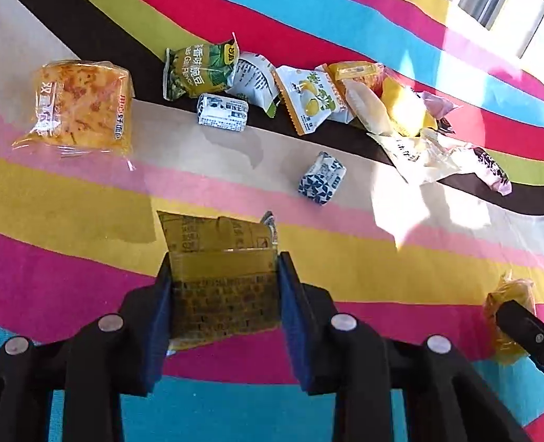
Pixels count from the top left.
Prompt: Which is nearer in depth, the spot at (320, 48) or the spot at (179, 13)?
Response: the spot at (179, 13)

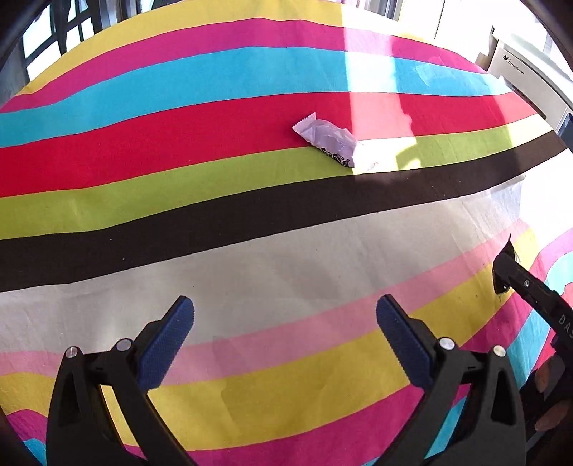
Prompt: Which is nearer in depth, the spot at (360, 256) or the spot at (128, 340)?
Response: the spot at (128, 340)

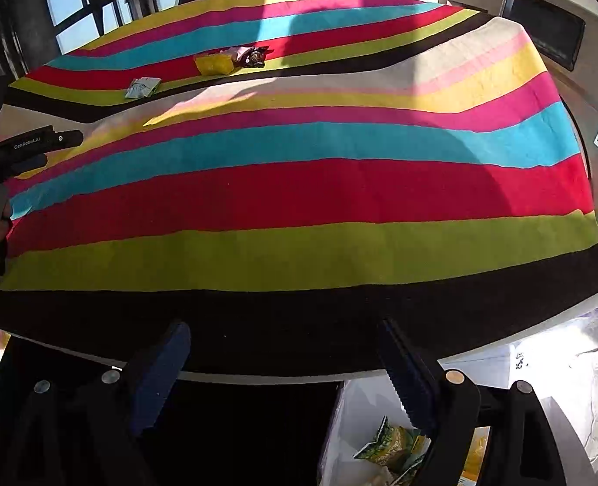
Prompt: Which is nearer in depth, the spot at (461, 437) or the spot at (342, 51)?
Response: the spot at (461, 437)

